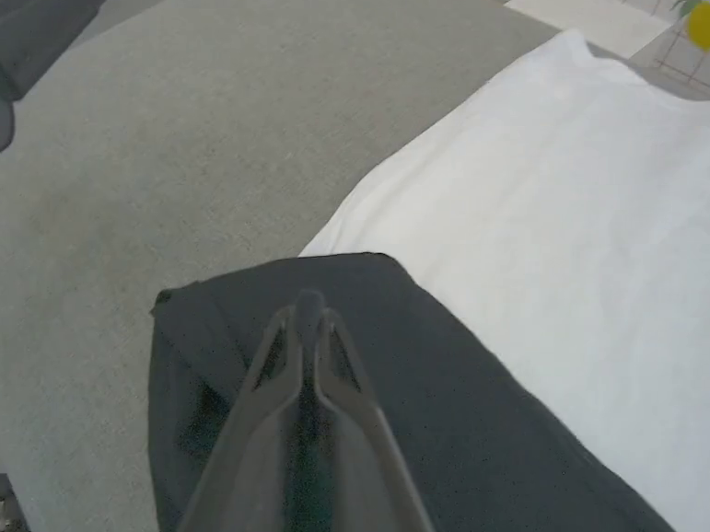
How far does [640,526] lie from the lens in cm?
17.7

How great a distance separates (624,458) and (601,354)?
0.04 meters

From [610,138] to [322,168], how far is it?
173mm

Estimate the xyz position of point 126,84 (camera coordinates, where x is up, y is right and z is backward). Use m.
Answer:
(0.147, -0.183, -0.344)

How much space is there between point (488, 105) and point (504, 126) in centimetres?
2.2

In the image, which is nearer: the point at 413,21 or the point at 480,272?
the point at 480,272

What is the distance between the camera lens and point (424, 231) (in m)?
0.25

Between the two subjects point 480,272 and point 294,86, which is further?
point 294,86

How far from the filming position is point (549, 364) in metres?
0.21

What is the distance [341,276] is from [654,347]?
0.471 ft

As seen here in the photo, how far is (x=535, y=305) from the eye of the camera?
22.9 cm

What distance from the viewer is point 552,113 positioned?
306 mm

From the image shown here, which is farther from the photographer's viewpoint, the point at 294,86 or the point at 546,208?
the point at 294,86

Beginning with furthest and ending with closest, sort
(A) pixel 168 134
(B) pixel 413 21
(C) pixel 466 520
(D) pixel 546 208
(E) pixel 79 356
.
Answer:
(B) pixel 413 21
(A) pixel 168 134
(D) pixel 546 208
(E) pixel 79 356
(C) pixel 466 520

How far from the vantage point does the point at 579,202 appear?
10.42 inches

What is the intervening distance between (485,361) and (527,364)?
0.80 inches

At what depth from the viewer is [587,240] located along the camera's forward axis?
0.25m

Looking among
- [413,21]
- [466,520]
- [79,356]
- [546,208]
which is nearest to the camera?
[466,520]

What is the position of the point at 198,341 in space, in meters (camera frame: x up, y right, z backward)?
(-0.034, -0.069, -0.192)

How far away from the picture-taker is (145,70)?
1.160 feet

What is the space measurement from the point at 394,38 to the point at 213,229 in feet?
0.74

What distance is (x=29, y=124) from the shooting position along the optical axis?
1.054ft

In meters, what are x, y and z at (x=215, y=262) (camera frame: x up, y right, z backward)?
(0.002, -0.077, -0.243)
